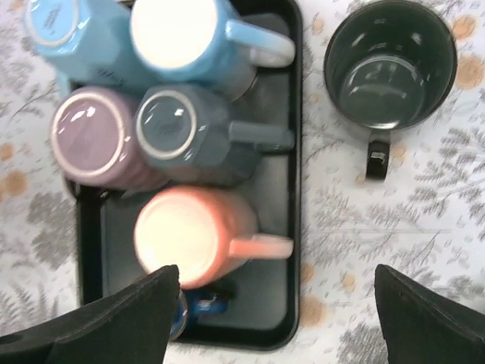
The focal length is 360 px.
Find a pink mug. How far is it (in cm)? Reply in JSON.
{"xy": [200, 230], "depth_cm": 28.3}
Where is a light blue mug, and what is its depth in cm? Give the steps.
Position in the image: (191, 41)
Edge pixels: (131, 22), (285, 66)
Apparent size = sqrt((285 - 131)**2 + (66 - 22)**2) = 160 px
True size ~ 13.3 cm
Depth = focal length * true size / apparent size = 360 * 13.3 / 160 = 29.9 cm
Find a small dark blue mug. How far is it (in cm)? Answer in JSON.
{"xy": [196, 302], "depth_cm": 33.2}
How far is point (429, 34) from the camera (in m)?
0.251
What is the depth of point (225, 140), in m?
0.276
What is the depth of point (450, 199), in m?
0.327
